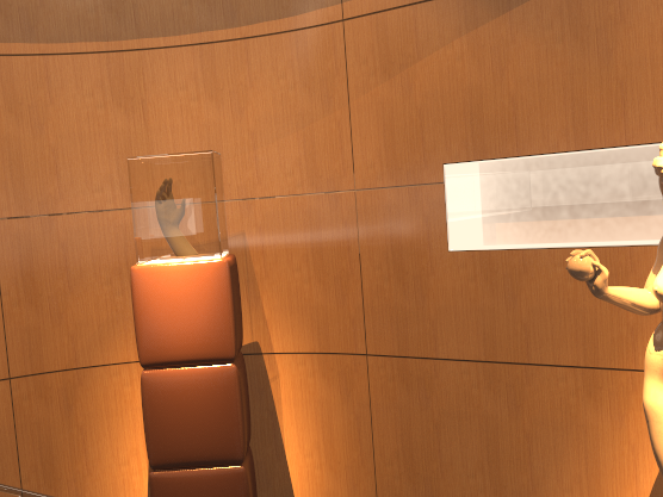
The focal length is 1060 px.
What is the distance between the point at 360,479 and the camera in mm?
5457

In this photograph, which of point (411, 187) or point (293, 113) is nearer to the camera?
point (411, 187)

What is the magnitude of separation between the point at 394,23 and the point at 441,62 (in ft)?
1.10

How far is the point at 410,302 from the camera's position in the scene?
5.15 m

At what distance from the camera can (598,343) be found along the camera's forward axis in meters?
4.52

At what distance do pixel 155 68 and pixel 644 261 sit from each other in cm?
274

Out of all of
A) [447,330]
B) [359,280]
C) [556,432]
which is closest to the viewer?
[556,432]

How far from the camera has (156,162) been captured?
487cm

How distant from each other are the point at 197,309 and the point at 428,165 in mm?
1274

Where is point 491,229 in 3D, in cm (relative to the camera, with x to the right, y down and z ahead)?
(72, -8, 482)

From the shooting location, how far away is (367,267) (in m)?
5.31

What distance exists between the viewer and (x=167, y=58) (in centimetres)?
565

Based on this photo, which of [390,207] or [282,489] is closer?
[390,207]

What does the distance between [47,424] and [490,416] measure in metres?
2.35

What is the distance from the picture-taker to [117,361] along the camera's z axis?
5.68 metres

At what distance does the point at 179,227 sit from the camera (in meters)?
4.89

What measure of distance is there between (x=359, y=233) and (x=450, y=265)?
0.56 m

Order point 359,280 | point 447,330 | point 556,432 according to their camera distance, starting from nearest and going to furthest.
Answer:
point 556,432 → point 447,330 → point 359,280

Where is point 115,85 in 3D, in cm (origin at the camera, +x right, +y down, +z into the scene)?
(-115, -87, 563)

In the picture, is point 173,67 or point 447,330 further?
point 173,67

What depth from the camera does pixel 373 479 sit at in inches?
213

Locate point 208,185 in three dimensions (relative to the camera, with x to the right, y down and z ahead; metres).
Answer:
(-0.57, -0.29, 4.88)

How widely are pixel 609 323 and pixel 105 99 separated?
2851 mm
